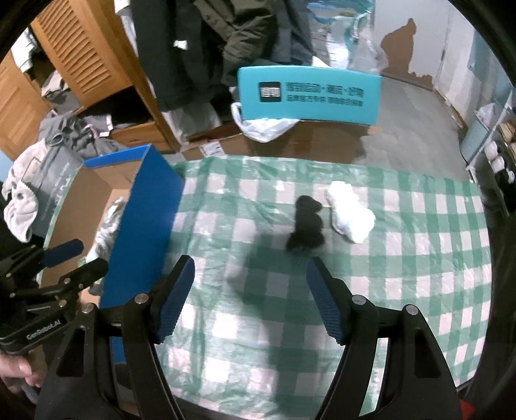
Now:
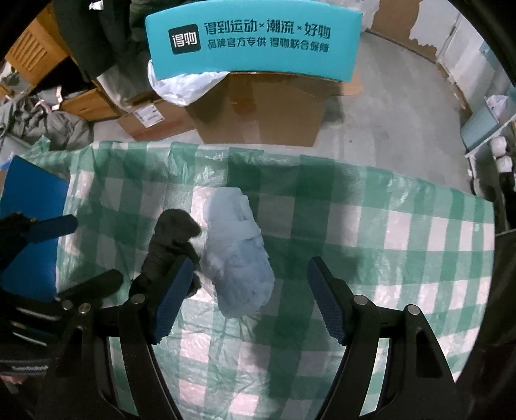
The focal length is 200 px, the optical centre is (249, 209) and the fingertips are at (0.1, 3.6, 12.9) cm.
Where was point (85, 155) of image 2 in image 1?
[214, 162]
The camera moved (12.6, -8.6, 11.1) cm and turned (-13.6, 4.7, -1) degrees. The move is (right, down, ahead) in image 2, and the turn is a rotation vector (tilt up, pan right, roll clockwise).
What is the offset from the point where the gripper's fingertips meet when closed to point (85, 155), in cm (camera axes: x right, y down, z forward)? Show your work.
Same point in image 1: (214, 162)
Lens distortion: too large to triangulate
Depth by eye ≈ 18.7 cm
Right of the camera ≈ -21.4 cm
Down from the camera ≈ -7.0 cm
Offset = (right, down, depth) - fingertips = (-21.4, -7.0, 18.7) - (0.1, 3.6, 12.9) = (-21.5, -10.6, 5.8) cm
Would closing now pinch that exact spot? no
